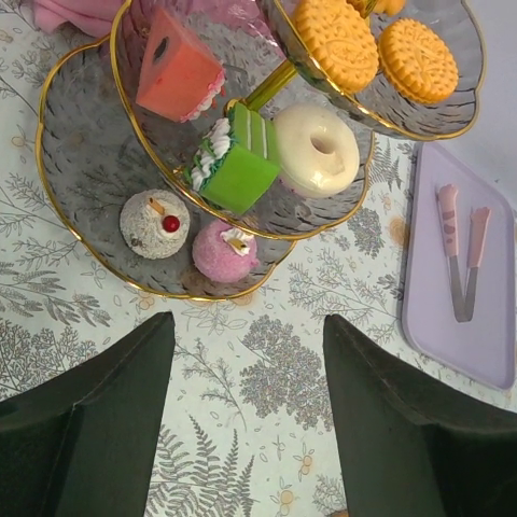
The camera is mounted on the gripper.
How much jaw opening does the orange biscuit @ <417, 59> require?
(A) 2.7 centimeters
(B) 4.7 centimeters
B
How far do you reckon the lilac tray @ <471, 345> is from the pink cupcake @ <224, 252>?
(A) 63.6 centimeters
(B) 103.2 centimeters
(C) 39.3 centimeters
C
